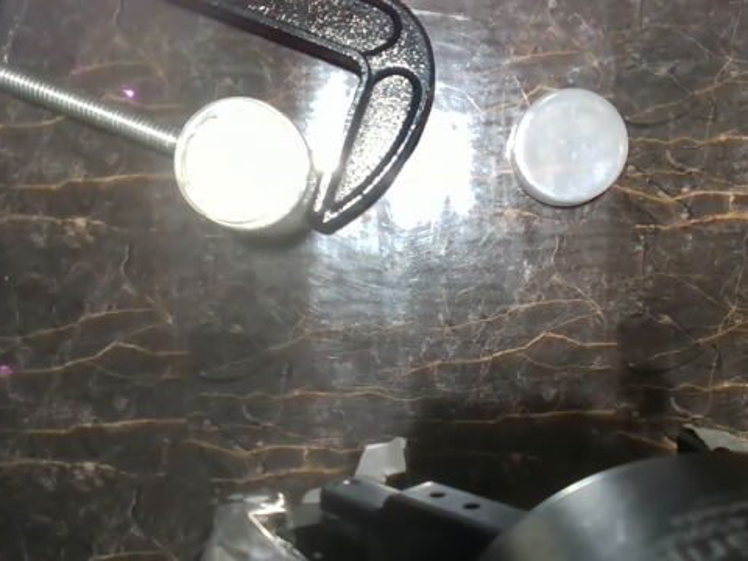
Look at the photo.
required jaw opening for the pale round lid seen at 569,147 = 2.6 in
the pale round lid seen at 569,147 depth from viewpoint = 15.8 in
